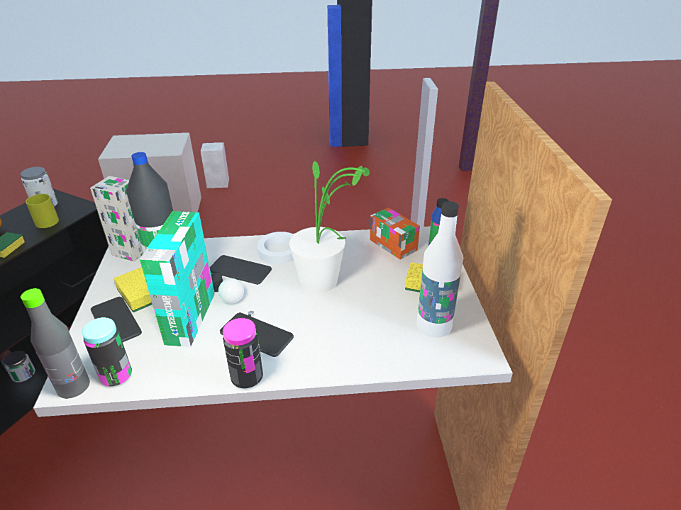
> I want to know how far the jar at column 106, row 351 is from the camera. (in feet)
3.1 feet.
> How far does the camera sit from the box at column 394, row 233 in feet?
4.3 feet.
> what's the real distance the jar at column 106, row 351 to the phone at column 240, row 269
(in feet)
1.3 feet.
